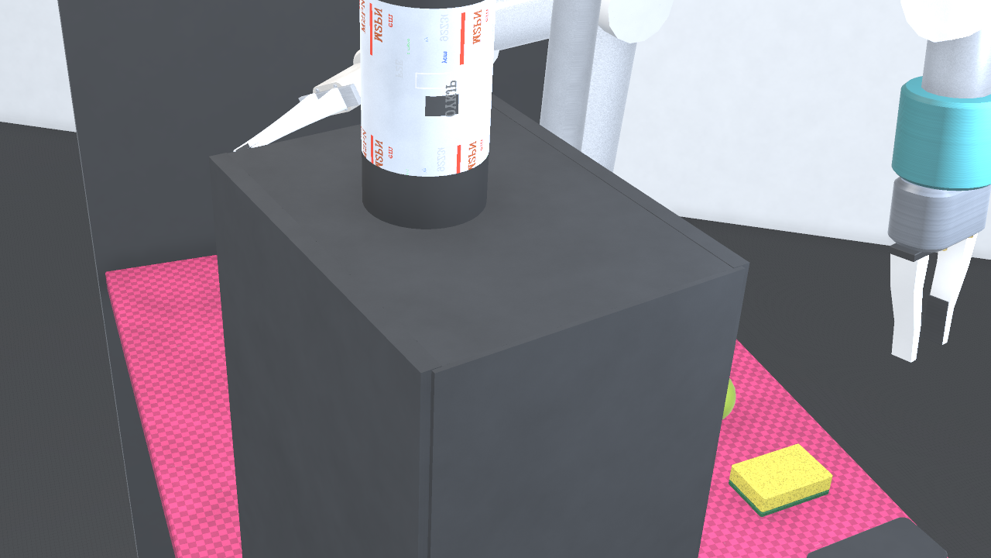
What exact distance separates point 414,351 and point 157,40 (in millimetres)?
988

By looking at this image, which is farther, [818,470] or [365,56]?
[818,470]

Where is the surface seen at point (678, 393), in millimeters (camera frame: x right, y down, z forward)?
(124, 77, 847)

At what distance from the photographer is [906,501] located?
280.6 centimetres

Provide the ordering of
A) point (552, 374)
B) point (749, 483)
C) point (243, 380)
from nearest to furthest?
1. point (552, 374)
2. point (243, 380)
3. point (749, 483)

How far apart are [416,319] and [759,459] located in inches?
28.98

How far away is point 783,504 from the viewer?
1.349 m

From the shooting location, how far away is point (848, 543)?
1.303 metres

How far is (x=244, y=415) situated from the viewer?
1.018 metres

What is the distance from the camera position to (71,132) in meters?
4.219

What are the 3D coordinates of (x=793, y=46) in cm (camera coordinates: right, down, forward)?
(84.8, -65.9, 355.3)

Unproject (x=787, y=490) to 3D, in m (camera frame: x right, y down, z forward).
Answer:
(0.313, 0.226, 1.342)

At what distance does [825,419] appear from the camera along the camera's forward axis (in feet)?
10.000

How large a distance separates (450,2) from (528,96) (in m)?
1.057

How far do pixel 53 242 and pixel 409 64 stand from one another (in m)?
3.062

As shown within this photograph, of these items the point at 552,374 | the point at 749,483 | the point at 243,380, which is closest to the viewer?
the point at 552,374

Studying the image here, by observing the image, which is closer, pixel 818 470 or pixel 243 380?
pixel 243 380

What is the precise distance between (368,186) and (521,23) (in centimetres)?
63.6

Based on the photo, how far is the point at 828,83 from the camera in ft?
11.765

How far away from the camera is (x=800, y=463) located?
137.9cm

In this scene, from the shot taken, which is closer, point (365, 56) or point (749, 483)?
point (365, 56)

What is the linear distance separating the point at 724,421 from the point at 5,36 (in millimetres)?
3349

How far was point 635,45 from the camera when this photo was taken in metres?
1.467
